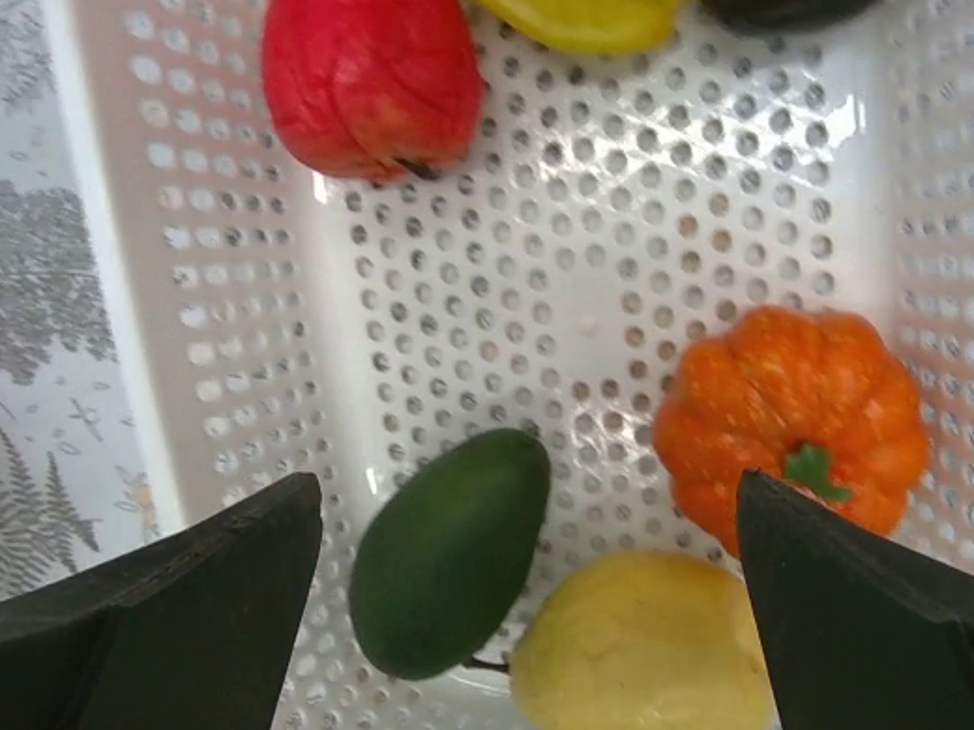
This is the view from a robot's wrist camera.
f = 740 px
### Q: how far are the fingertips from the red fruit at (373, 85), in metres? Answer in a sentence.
The gap from the gripper tips to the red fruit at (373, 85) is around 0.119 metres.

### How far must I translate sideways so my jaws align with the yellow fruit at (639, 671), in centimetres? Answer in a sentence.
The side-to-side move that centers the gripper on the yellow fruit at (639, 671) is 3.2 centimetres right.

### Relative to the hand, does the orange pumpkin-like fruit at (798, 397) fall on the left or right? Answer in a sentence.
Horizontally, the orange pumpkin-like fruit at (798, 397) is offset from the gripper to the right.

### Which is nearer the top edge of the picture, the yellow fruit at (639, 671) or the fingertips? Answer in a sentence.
The fingertips are closer to the top edge than the yellow fruit at (639, 671).

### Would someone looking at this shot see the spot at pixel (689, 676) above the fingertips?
No.

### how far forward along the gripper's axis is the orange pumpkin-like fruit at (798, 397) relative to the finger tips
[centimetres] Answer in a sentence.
Only counting the approach direction, the orange pumpkin-like fruit at (798, 397) is forward of the fingertip plane by 4.9 centimetres.

